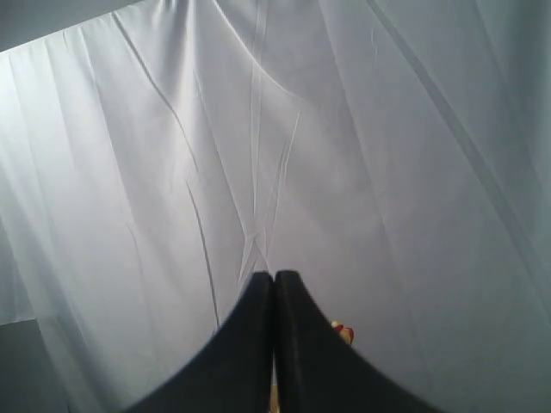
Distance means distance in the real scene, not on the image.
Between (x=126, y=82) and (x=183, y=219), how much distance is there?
0.34 m

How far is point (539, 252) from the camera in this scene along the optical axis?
2.369 ft

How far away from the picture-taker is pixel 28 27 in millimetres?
1052

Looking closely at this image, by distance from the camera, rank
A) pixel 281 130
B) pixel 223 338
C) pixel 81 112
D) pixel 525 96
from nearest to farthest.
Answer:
pixel 223 338, pixel 525 96, pixel 281 130, pixel 81 112

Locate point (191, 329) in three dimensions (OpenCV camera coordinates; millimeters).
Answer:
(-181, 310, 933)

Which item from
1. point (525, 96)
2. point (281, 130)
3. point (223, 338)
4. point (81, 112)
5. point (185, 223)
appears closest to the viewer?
point (223, 338)

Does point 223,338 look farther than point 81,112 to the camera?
No

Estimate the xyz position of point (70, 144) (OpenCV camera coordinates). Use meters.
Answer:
(-0.492, -0.105, 1.031)

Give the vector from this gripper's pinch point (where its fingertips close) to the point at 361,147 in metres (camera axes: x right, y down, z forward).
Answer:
(0.167, -0.110, 0.688)

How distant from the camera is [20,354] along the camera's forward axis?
1173 mm

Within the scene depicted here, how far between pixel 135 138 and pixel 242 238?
0.34 metres

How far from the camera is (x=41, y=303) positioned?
1.08 m

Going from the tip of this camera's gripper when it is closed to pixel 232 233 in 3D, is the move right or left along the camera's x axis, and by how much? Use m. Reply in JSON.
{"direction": "left", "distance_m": 0.088}

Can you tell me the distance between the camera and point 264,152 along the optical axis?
0.87 meters

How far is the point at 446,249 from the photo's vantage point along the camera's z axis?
2.517 ft

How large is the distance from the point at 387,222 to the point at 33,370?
103.6 cm

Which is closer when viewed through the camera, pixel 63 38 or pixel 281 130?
pixel 281 130

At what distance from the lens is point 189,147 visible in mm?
923

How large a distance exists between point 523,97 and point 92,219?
0.93 metres

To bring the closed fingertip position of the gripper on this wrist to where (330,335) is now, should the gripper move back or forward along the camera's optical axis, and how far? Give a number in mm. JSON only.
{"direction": "back", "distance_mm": 37}

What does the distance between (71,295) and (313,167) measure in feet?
2.23

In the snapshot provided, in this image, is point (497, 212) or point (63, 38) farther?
point (63, 38)

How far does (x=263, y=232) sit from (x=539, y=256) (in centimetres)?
49.3

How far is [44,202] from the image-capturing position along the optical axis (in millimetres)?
1064

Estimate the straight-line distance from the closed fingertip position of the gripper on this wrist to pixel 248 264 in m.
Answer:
0.78

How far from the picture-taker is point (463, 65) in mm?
750

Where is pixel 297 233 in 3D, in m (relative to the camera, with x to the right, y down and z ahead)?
(0.047, 0.091, 0.853)
